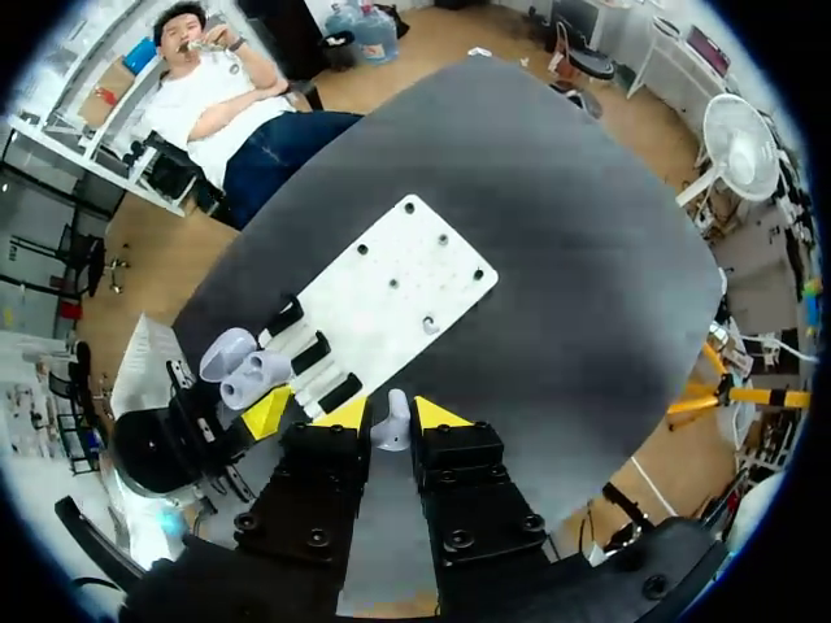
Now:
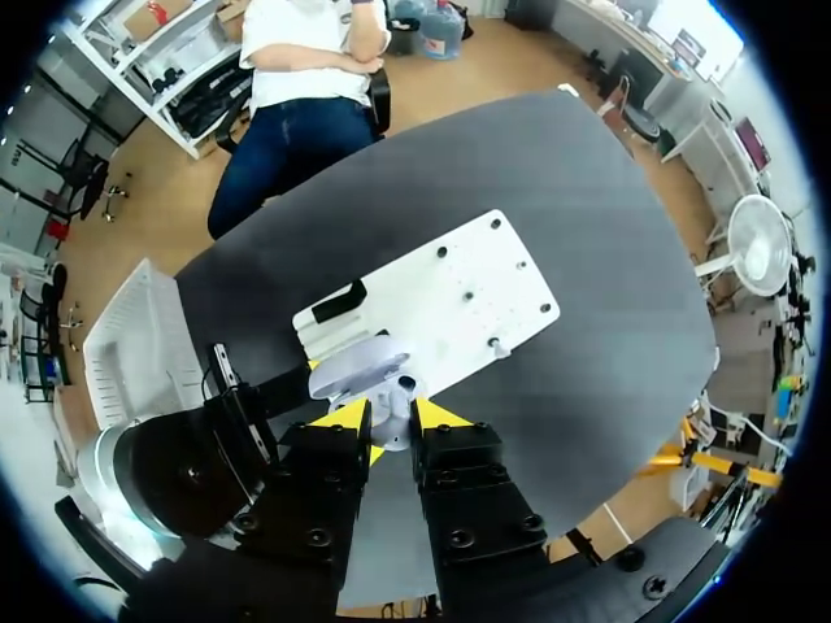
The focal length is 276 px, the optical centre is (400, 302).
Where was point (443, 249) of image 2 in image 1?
[363, 247]
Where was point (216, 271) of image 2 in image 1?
[200, 315]
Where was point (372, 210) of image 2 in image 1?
[303, 231]
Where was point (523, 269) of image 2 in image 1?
[446, 243]
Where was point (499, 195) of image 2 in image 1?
[414, 179]
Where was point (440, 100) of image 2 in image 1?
hidden
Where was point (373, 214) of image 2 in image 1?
[304, 234]
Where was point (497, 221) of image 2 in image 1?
[410, 204]
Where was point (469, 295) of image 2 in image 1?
[394, 282]
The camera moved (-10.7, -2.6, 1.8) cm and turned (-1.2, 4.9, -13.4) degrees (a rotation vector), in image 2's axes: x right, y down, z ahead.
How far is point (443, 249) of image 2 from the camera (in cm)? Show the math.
Same point in image 1: (363, 247)
Lens distortion: small
Corrected for the turn = (363, 247) rotated by (1.2, -4.9, 13.4) degrees = (353, 230)
Parallax in x = 353 − 443 = -90 px
Pixels from centre = 353 − 400 = -47 px
Depth = (focal length × move right − pixels from centre × move ahead) / parallax = (276 × (-10.7) − (-47) × 1.8) / (-90) = (-2953.2 − (-84.6)) / (-90) = -2868.6 / (-90) = 31.9 cm
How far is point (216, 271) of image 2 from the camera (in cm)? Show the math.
Same point in image 1: (200, 315)
Lens distortion: too large to triangulate
Depth by eye ≈ 34.8 cm
